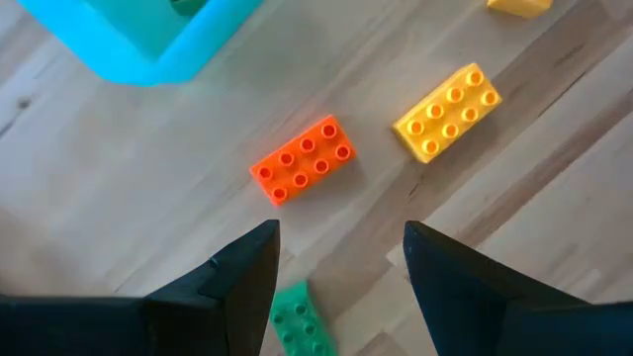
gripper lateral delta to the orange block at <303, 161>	left 20 mm
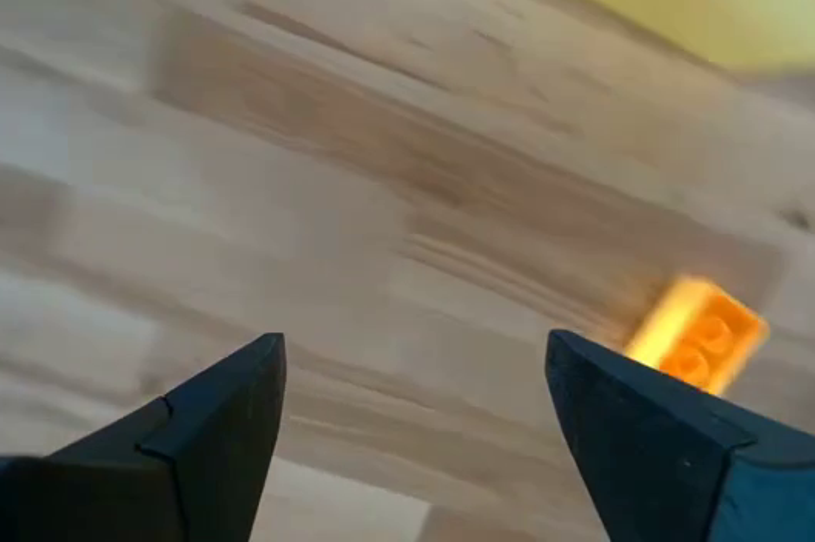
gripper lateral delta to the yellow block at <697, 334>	right 125 mm
